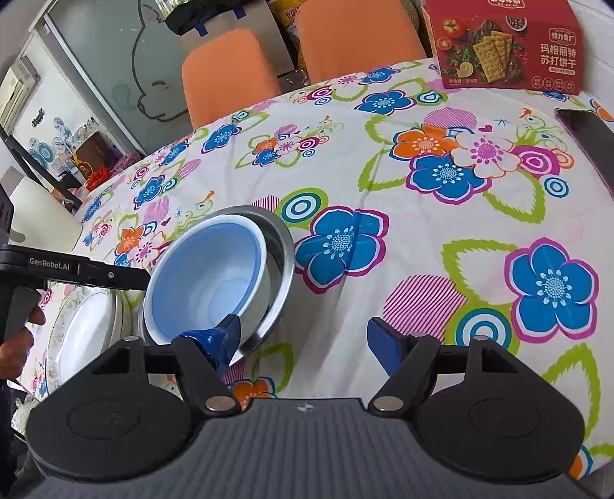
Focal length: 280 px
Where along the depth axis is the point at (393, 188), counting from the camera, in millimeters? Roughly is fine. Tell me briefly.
About 248 mm from the camera.
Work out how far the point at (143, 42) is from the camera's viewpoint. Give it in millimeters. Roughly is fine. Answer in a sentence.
It's about 1055 mm away.
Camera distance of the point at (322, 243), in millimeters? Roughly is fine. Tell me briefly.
240 mm from the camera.
